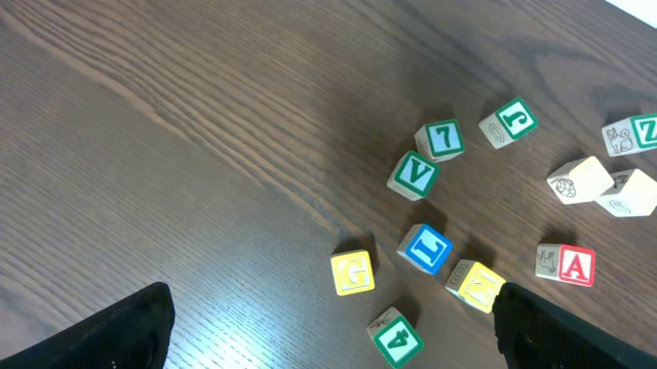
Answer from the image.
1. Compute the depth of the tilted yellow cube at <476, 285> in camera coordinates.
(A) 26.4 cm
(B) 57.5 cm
A
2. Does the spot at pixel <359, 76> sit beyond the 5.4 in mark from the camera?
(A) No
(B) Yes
B
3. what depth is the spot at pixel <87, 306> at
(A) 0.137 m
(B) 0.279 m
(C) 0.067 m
B
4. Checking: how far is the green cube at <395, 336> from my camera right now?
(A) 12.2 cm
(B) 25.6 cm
B
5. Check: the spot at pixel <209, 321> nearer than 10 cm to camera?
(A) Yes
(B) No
B
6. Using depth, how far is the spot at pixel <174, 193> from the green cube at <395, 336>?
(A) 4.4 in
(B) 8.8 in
B
